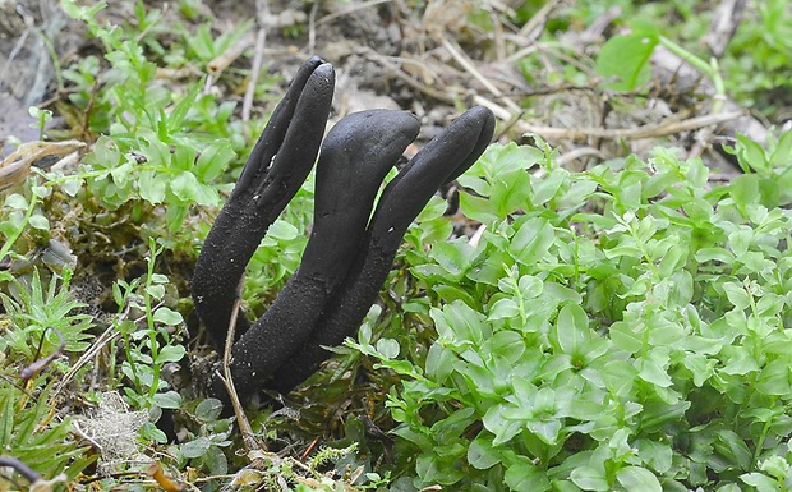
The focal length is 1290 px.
- Measure longest side of the green leafy plant at pixel (148,339). Answer in a sentence.
- It's 2.9 centimeters long.
- what is distance between the earth tongue fungus at pixel (334,233) and the green leafy plant at pixel (148,339)
Tell me briefly.
- roughly 4.1 centimeters
